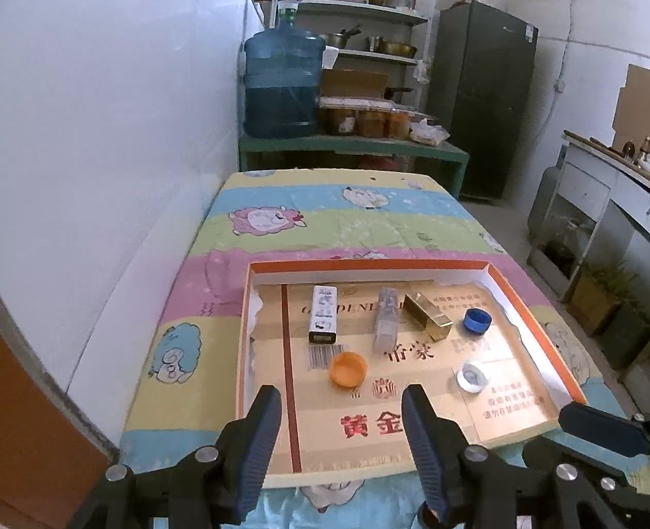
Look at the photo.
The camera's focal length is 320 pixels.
Input: Compute the norm of the vector from the spot at x=399, y=413 to the gold box at x=428, y=310.
(A) 6.8 in
(B) 4.5 in
Output: (B) 4.5 in
Input: How far is the white box at x=324, y=307 to the white cap at x=472, y=377?
(A) 6.2 in
(B) 4.0 in
(C) 9.4 in
(D) 14.4 in
Output: (A) 6.2 in
Input: How far away does the blue cap at x=477, y=320 sit from the point where this was shot?
(A) 42.1 in
(B) 22.9 in
(C) 12.5 in
Output: (C) 12.5 in
Input: How far is the white cap at x=472, y=377 from where the picture was taken?
(A) 9.9 in
(B) 6.9 in
(C) 4.8 in
Output: (A) 9.9 in
Input: distance camera the gold box at x=428, y=310
(A) 12.0 in
(B) 6.4 in
Output: (A) 12.0 in
Input: How far away does the orange cap at x=348, y=369 sit from the point where this was shot?
(A) 2.2 in
(B) 21.3 in
(C) 10.0 in
(D) 4.7 in
Output: (C) 10.0 in
Input: how far is the spot at x=471, y=265 from the dark cabinet at x=482, y=94 in real life
(A) 78.1 in
(B) 40.3 in
Output: (A) 78.1 in
Input: Estimate the distance from the camera to the dark cabinet at x=482, y=94.
(A) 128.7 in
(B) 68.0 in
(C) 35.9 in
Output: (B) 68.0 in
